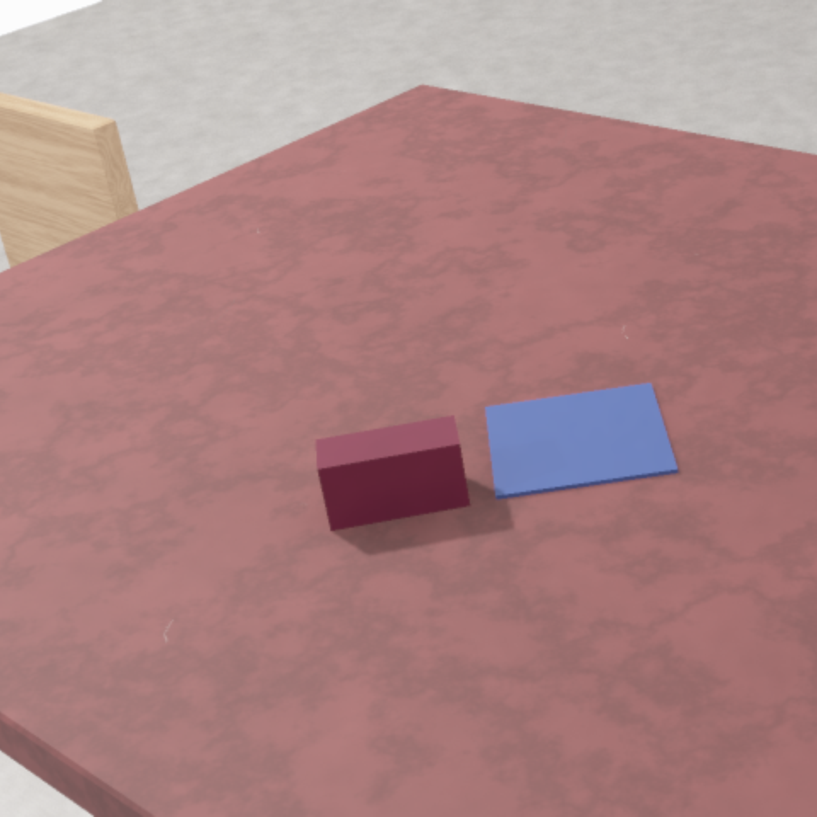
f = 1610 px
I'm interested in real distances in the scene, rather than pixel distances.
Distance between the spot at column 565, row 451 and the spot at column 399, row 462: 10 cm
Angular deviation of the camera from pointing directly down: 61°
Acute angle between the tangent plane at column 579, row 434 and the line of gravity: 90°
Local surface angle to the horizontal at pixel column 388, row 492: 90°
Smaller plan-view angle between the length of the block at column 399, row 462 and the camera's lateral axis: 4°
